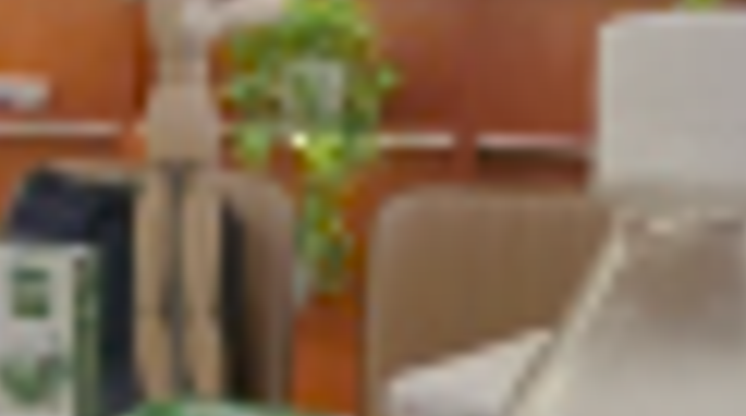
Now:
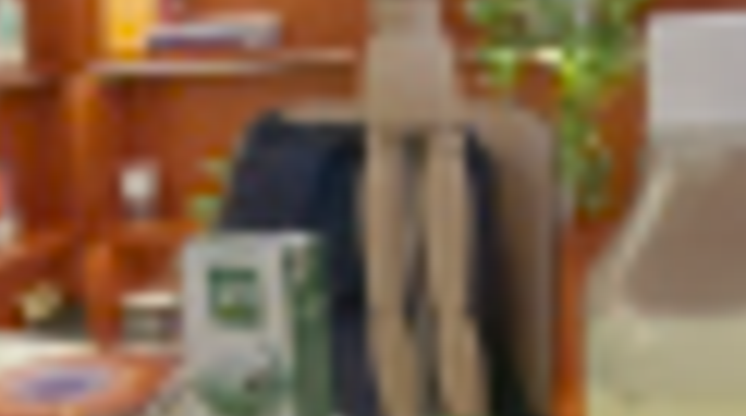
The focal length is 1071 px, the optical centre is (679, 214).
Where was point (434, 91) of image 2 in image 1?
[203, 141]
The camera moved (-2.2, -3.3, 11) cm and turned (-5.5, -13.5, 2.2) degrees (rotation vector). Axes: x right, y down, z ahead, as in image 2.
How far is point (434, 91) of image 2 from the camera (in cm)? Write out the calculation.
Same point in image 1: (203, 141)
Lens distortion: too large to triangulate
Depth ≈ 39.7 cm
